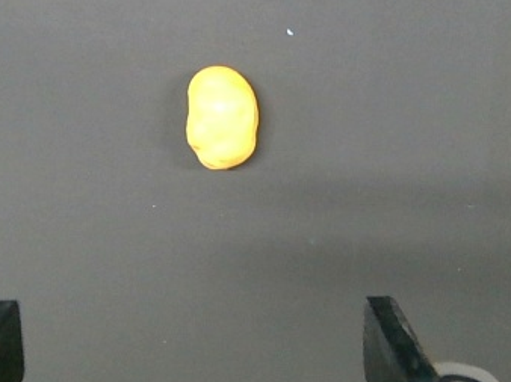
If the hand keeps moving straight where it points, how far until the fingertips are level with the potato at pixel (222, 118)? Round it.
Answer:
35 cm.
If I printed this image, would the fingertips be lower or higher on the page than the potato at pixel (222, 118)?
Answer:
Lower.
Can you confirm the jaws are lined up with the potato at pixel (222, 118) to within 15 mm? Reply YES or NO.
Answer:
NO.
